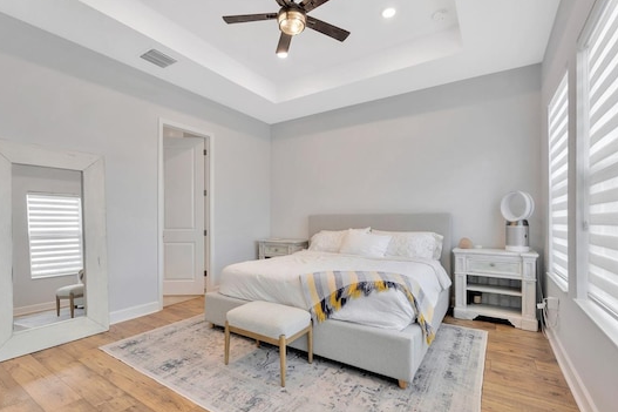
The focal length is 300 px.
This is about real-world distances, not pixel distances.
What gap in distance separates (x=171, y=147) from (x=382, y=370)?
4169 millimetres

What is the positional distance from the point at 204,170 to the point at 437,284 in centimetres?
345

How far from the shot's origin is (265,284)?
104 inches

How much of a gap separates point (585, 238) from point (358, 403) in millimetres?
1754

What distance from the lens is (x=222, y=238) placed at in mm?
4511

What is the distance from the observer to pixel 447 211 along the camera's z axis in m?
3.85

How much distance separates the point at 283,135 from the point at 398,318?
401cm

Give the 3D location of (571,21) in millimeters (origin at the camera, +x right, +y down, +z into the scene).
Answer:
(1784, -1244, 2127)

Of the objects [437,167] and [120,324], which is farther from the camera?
[437,167]

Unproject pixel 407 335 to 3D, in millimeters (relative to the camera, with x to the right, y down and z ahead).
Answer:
(669, 884, 1979)

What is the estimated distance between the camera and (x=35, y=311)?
258cm

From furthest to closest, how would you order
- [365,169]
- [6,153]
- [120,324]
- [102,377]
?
1. [365,169]
2. [120,324]
3. [6,153]
4. [102,377]

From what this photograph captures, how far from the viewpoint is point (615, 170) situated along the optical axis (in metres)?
1.46

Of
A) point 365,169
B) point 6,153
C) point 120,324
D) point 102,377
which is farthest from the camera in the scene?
point 365,169

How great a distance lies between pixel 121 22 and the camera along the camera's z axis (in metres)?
2.70

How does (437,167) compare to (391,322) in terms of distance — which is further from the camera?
(437,167)

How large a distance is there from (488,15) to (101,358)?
4374 millimetres

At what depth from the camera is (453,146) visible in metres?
3.87

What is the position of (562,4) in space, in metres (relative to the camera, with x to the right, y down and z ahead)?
(1.95, -1.55, 2.42)

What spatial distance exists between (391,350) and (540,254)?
235 cm

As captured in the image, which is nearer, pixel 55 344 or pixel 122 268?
pixel 55 344

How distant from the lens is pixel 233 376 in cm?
211

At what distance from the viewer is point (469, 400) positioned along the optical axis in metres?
1.82
